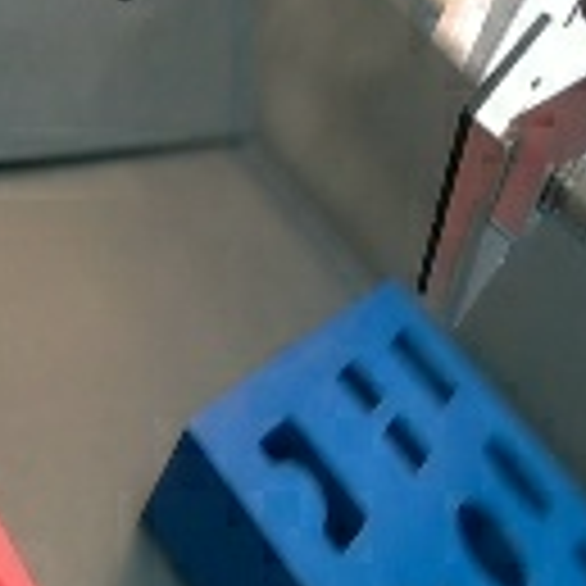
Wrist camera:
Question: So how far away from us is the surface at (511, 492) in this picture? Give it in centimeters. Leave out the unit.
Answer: 41.2

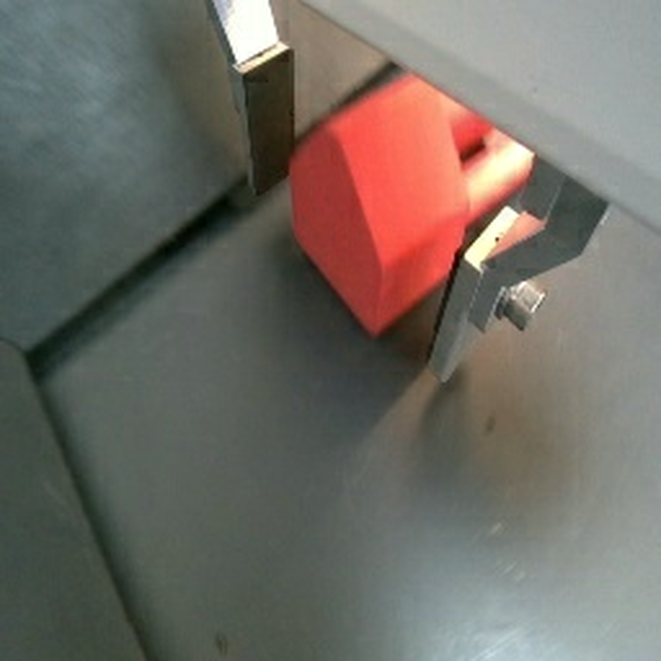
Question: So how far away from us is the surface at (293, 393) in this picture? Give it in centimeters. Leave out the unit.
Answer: 14.0

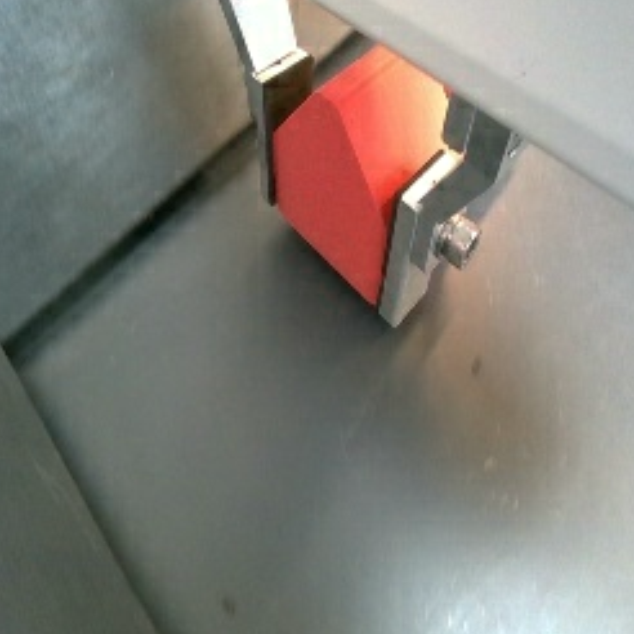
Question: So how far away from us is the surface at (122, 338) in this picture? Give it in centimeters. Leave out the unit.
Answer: 14.9

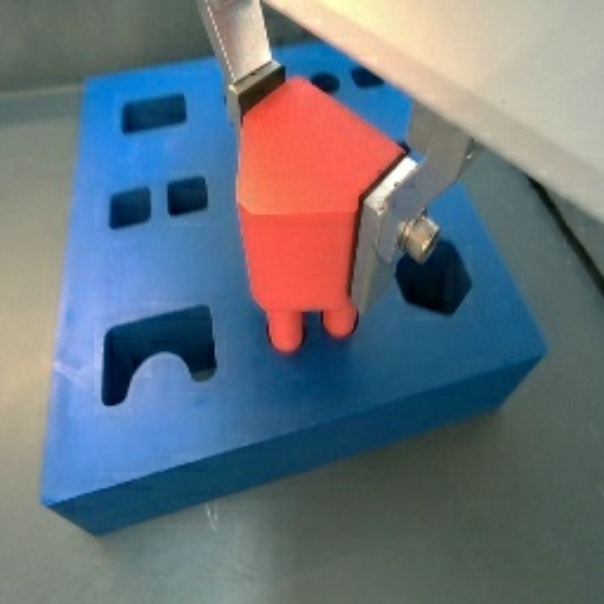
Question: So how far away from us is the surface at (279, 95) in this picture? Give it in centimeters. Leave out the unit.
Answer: 14.6

